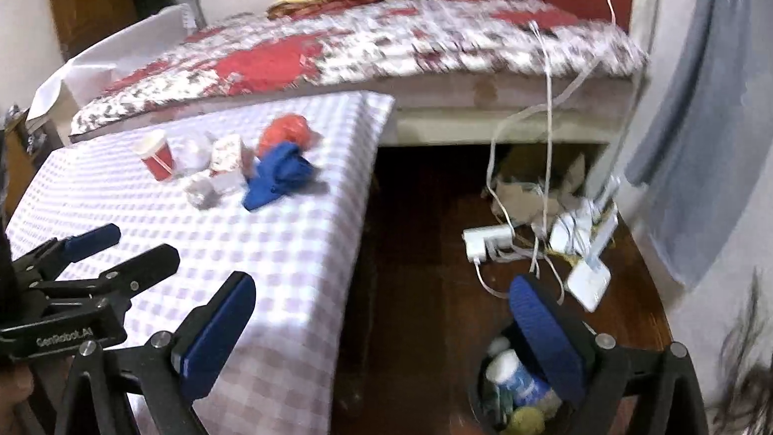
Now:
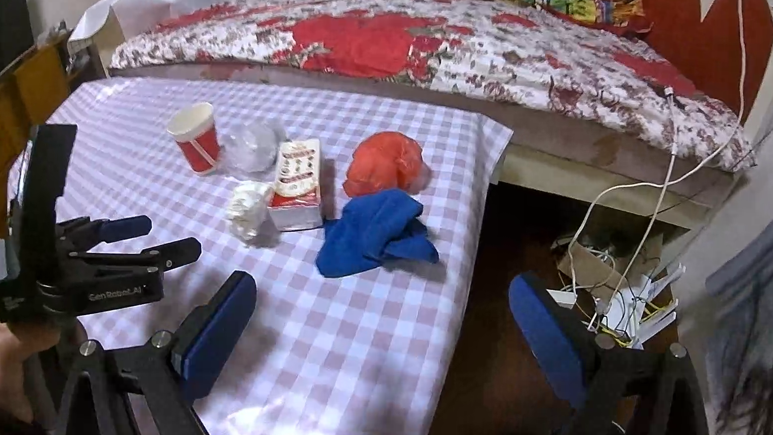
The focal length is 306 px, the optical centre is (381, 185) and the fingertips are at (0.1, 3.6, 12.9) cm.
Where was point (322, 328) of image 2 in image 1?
[248, 241]
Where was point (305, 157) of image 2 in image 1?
[230, 146]
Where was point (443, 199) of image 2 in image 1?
[328, 148]
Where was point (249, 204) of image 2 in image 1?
[196, 179]
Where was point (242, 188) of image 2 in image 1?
[192, 175]
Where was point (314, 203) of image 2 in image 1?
[239, 169]
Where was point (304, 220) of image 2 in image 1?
[234, 183]
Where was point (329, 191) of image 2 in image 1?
[250, 165]
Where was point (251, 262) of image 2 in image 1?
[203, 218]
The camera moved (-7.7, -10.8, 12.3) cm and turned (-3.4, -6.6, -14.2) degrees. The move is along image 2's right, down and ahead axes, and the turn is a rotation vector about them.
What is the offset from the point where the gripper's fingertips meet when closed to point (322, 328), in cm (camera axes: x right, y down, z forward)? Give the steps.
Match in image 1: (248, 241)
Lens distortion: too large to triangulate
Estimated depth ≈ 22.7 cm
Right of the camera ≈ -4.9 cm
Down from the camera ≈ 11.6 cm
Offset = (right, down, depth) − fingertips = (-4.9, 11.6, 22.7) − (0.1, 3.6, 12.9) = (-5.0, 8.0, 9.8) cm
Between the fingers? no
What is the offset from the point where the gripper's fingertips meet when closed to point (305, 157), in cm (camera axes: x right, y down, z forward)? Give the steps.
Match in image 1: (230, 146)
Lens distortion: too large to triangulate
Estimated depth ≈ 33.8 cm
Right of the camera ≈ -8.7 cm
Down from the camera ≈ -3.2 cm
Offset = (right, down, depth) − fingertips = (-8.7, -3.2, 33.8) − (0.1, 3.6, 12.9) = (-8.8, -6.8, 20.9) cm
Between the fingers? no
